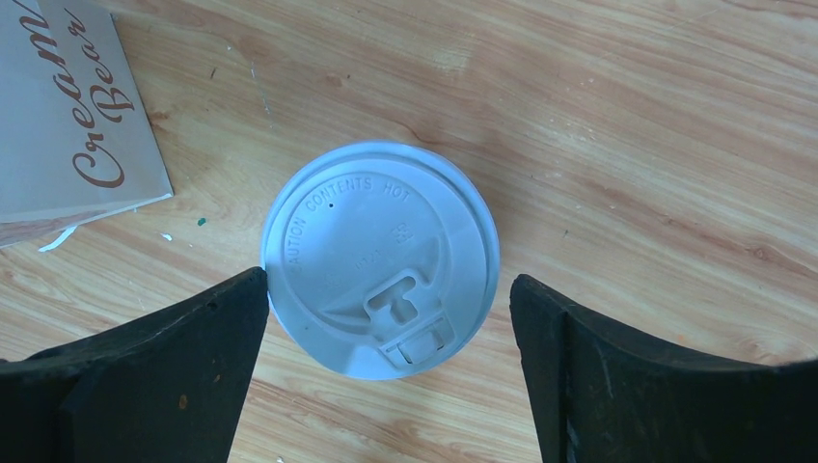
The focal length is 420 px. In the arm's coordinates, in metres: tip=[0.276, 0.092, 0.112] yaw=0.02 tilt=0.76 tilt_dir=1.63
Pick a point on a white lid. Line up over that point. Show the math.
White lid: pixel (382, 245)
Spot straight below the gripper: (388, 279)
Error right in the picture: about -0.001 m
Error up in the picture: about 0.013 m
Picture right, in the arm's axes = (cos(yaw), sin(yaw)) = (cos(0.02), sin(0.02)) = (1.000, 0.020)
Picture up, in the arm's axes = (-sin(yaw), cos(yaw)) = (-0.020, 1.000)
Move = error right * picture right + error up * picture up = -0.001 * (1.000, 0.020) + 0.013 * (-0.020, 1.000) = (-0.001, 0.013) m
Target = tip + move = (0.276, 0.092) + (-0.001, 0.013) = (0.275, 0.105) m
Length of the move = sqrt((-0.001)^2 + 0.013^2) = 0.013 m
Lined up already (within 0.02 m)? 0.013 < 0.02, so yes
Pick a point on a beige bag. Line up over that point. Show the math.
Beige bag: pixel (83, 173)
Spot straight below the gripper: (388, 279)
Error right in the picture: about -0.142 m
Error up in the picture: about 0.041 m
Picture right, in the arm's axes = (cos(yaw), sin(yaw)) = (cos(0.02), sin(0.02)) = (1.000, 0.020)
Picture up, in the arm's axes = (-sin(yaw), cos(yaw)) = (-0.020, 1.000)
Move = error right * picture right + error up * picture up = -0.142 * (1.000, 0.020) + 0.041 * (-0.020, 1.000) = (-0.143, 0.038) m
Target = tip + move = (0.276, 0.092) + (-0.143, 0.038) = (0.133, 0.130) m
Length of the move = sqrt((-0.143)^2 + 0.038^2) = 0.148 m
Lined up already (within 0.02 m)? 0.148 >= 0.02, so no
